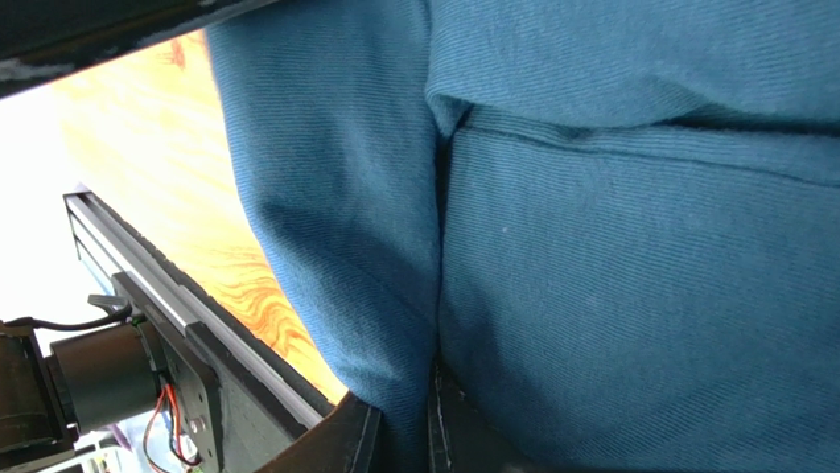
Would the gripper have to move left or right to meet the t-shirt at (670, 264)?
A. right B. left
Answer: A
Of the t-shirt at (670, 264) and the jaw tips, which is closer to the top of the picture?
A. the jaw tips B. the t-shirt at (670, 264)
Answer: B
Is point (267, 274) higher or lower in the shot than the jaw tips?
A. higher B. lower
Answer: A
